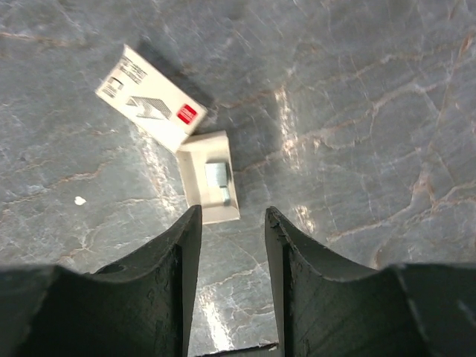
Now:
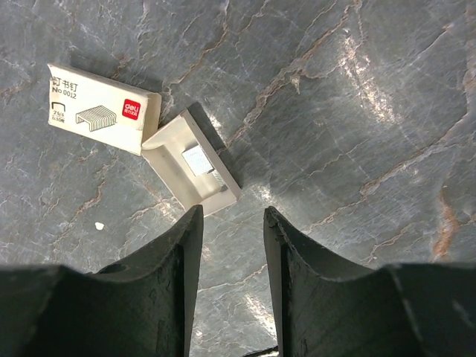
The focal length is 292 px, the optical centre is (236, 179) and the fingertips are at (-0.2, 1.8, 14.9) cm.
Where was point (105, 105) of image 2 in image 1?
[164, 101]
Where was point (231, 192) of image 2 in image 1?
[235, 209]
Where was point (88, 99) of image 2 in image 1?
[150, 89]
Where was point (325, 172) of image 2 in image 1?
[309, 216]
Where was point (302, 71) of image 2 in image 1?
[323, 139]
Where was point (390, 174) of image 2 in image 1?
[351, 231]
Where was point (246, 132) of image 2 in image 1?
[264, 165]
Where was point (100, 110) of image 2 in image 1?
[157, 103]
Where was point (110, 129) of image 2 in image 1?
[158, 122]
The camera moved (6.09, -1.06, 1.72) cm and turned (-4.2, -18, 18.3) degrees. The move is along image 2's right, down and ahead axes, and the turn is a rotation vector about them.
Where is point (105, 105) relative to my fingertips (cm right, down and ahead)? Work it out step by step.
Same point in image 1: (164, 101)
Lens distortion: small
Corrected for the turn = (164, 101) rotated by (4.2, 18, -18.3) degrees = (232, 93)
Shift in x = 232 - 105 = 127 px
Pixels from centre = 232 - 236 = -4 px
Depth = (focal length * move right - pixels from centre * move ahead) / shift = (292 * 6.09 - (-4) * 1.72) / 127 = (1778.28 - (-6.88)) / 127 = 1785.16 / 127 = 14.1 cm
Right of the camera = (x - centre x) * depth / focal length = (105 - 236) * 14.1 / 292 = -6.3 cm
Down from the camera = (y - centre y) * depth / focal length = (105 - 179) * 14.1 / 292 = -3.6 cm
From the fingertips = (right, down, depth) - fingertips = (-6.3, -3.6, 14.1) - (-0.2, 1.8, 14.9) = (-6.1, -5.4, -0.8) cm
Between the fingers? no
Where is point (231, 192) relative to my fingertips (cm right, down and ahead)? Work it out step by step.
Same point in image 1: (235, 209)
Lens distortion: small
Corrected for the turn = (235, 209) rotated by (4.2, 18, -18.3) degrees = (335, 172)
Shift in x = 335 - 231 = 104 px
Pixels from centre = 335 - 236 = 99 px
Depth = (focal length * move right - pixels from centre * move ahead) / shift = (292 * 6.09 - 99 * 1.72) / 104 = (1778.28 - 170.28) / 104 = 1608 / 104 = 15.5 cm
Right of the camera = (x - centre x) * depth / focal length = (231 - 236) * 15.5 / 292 = -0.3 cm
Down from the camera = (y - centre y) * depth / focal length = (192 - 179) * 15.5 / 292 = 0.7 cm
From the fingertips = (right, down, depth) - fingertips = (-0.3, 0.7, 15.5) - (-0.2, 1.8, 14.9) = (-0.1, -1.1, 0.6) cm
Between the fingers? maybe
